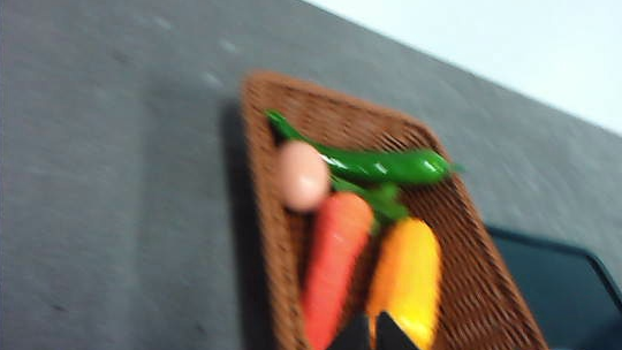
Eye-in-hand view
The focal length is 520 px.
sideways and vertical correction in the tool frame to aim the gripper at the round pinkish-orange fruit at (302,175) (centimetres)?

left: 5.3 cm, then down: 4.7 cm

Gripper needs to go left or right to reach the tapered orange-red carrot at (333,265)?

left

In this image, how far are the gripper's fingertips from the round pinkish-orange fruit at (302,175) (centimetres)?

about 27.3 cm

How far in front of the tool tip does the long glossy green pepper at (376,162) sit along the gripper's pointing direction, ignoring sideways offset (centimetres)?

about 33.3 cm

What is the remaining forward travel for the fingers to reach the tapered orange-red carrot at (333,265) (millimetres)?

about 205 mm

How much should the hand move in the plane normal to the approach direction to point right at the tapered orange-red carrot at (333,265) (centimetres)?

left: 2.7 cm, then down: 9.1 cm

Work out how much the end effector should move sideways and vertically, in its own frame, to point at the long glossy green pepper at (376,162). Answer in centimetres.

right: 0.2 cm, then down: 5.7 cm

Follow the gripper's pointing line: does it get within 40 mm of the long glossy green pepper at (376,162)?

no

